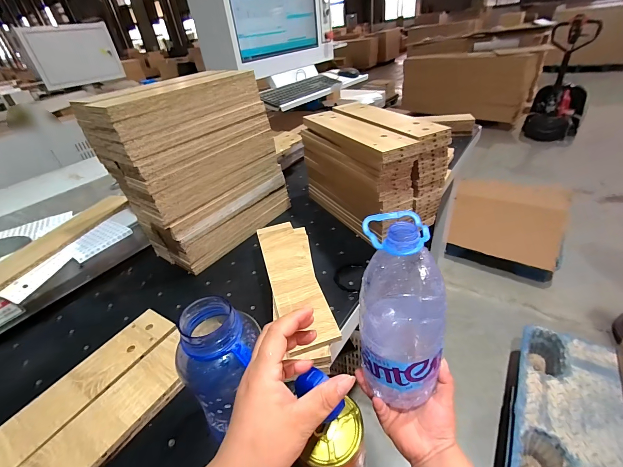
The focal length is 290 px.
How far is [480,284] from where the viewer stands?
6.025 ft

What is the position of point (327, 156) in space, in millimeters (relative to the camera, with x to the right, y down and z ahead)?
(43, -205, 779)

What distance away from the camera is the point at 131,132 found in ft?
1.814

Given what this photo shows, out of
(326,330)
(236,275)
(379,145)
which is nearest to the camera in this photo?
(326,330)

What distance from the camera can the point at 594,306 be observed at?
4.909 feet

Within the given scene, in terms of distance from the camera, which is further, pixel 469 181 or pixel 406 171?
pixel 469 181

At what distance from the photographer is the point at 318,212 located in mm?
928

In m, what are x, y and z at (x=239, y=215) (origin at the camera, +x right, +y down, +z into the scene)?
(-0.197, -0.050, 0.806)

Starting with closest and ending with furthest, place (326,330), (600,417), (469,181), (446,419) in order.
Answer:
(446,419) → (326,330) → (600,417) → (469,181)

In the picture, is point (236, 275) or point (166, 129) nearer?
point (166, 129)

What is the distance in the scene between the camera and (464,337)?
59.19 inches

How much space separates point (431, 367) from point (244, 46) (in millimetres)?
1253

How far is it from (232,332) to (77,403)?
35.6 cm

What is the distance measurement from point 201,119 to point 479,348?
5.135 ft

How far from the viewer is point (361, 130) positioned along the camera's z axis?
0.686 meters

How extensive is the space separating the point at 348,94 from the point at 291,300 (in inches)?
55.54

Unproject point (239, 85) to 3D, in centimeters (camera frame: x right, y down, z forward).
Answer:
(-17.7, -36.6, 72.6)

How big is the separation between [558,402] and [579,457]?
0.170 m

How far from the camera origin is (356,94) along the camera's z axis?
162.5cm

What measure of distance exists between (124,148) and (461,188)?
7.114ft

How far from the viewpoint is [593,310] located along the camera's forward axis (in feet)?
4.913

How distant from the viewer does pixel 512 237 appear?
6.200 ft

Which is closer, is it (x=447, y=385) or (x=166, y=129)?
(x=447, y=385)
